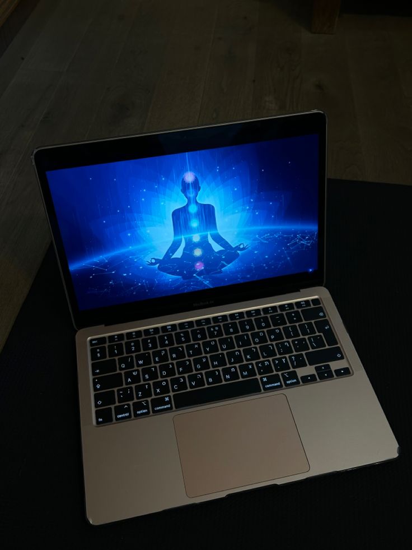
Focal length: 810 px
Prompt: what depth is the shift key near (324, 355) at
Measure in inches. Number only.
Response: 35

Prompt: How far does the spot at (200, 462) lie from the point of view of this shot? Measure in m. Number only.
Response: 0.83

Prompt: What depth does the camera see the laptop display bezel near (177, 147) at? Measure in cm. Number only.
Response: 85

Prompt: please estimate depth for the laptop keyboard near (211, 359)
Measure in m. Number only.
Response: 0.89

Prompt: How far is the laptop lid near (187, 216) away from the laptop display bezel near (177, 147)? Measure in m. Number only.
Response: 0.08

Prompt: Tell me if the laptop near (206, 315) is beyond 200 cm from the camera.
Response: No.

